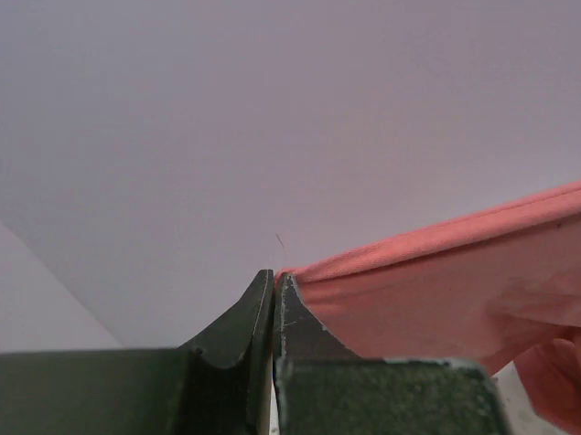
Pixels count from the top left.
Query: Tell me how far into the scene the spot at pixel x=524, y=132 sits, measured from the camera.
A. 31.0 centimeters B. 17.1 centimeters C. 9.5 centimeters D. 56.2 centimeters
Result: D. 56.2 centimeters
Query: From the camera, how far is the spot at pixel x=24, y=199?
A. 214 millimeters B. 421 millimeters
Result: B. 421 millimeters
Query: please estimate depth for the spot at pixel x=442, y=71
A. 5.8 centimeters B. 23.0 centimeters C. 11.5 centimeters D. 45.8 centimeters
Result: D. 45.8 centimeters
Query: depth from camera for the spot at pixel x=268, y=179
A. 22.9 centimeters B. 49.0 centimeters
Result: B. 49.0 centimeters
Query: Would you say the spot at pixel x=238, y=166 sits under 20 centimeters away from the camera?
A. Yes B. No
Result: B. No
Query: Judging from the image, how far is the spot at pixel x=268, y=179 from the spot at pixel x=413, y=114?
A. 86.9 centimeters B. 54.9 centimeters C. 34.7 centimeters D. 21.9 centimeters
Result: D. 21.9 centimeters
